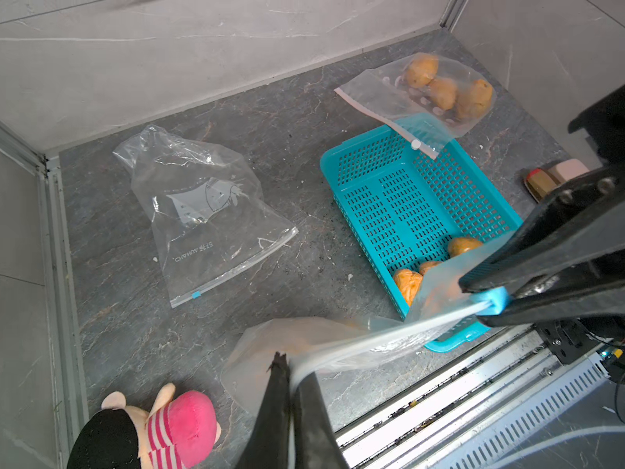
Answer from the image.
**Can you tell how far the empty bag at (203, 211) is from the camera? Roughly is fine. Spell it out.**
fifty-two centimetres

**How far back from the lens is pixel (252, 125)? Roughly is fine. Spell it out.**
sixty-two centimetres

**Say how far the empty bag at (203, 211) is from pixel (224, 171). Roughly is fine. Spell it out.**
nine centimetres

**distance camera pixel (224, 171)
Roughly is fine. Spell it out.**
fifty-four centimetres

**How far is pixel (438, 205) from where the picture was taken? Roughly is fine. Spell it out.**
fifty-eight centimetres

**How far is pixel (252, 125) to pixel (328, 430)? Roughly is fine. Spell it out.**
sixty-four centimetres

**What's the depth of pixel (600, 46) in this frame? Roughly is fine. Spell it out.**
sixty-one centimetres

